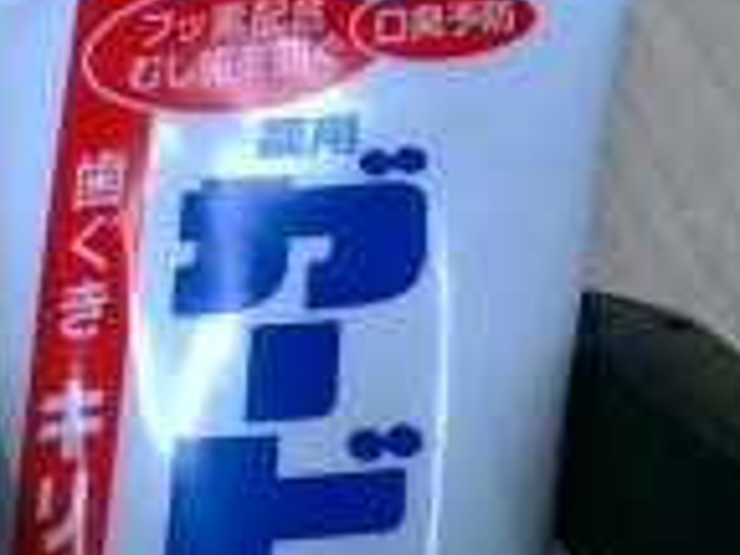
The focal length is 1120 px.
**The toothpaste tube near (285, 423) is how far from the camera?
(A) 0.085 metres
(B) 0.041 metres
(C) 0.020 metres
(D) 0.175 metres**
A

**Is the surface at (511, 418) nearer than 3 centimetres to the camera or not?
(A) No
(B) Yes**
A

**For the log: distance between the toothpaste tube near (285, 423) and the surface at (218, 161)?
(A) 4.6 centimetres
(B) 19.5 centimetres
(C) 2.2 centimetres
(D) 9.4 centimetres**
C

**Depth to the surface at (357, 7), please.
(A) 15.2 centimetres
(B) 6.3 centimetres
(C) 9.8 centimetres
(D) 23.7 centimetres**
C

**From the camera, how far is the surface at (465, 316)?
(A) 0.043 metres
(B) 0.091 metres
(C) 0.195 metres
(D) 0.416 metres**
B

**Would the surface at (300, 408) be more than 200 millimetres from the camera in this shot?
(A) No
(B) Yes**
A

